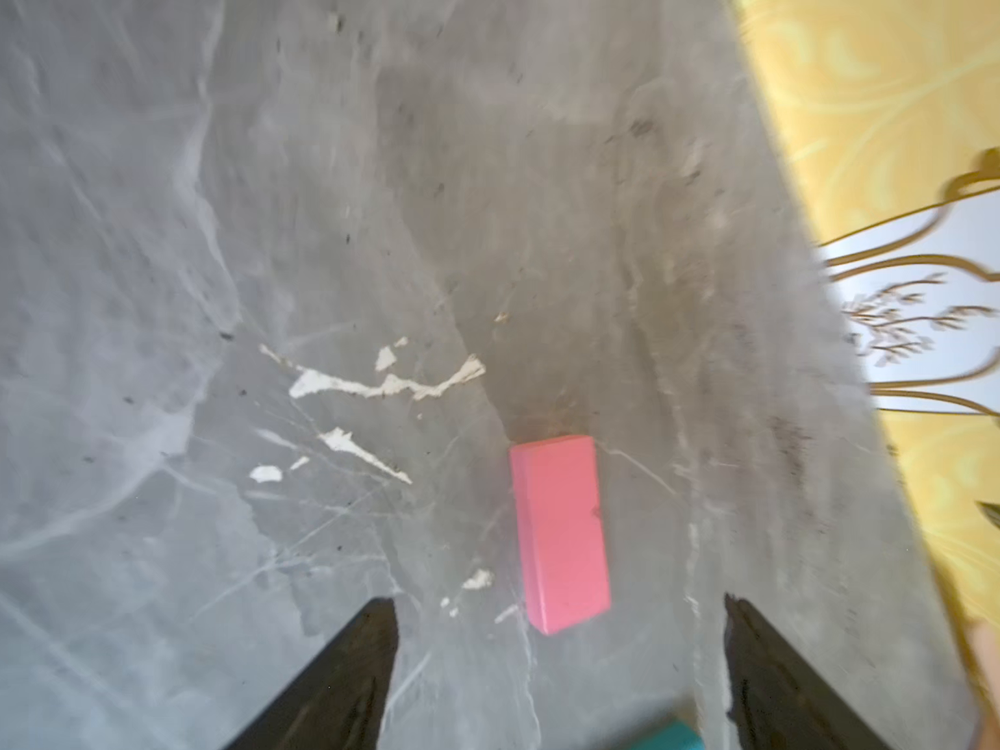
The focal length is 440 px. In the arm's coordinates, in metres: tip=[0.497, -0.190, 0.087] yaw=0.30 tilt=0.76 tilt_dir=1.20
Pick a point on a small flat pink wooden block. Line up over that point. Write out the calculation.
Small flat pink wooden block: at (558, 533)
Going straight down, the gripper lands at: (456, 551)
Offset right in the image ≈ 0.033 m
Offset up in the image ≈ 0.005 m
Image right, in the arm's axes = (cos(yaw), sin(yaw)) = (cos(0.30), sin(0.30)) = (0.955, 0.296)
Image up, in the arm's axes = (-sin(yaw), cos(yaw)) = (-0.296, 0.955)
Move = offset right · image right + offset up · image up = 0.033 · (0.955, 0.296) + 0.005 · (-0.296, 0.955) = (0.030, 0.015) m
Target = tip + move = (0.497, -0.190) + (0.030, 0.015) = (0.527, -0.175) m
Length of the move = √(0.030² + 0.015²) = 0.034 m
Lined up before the move (within 0.02 m)? 0.034 ≥ 0.02, so no
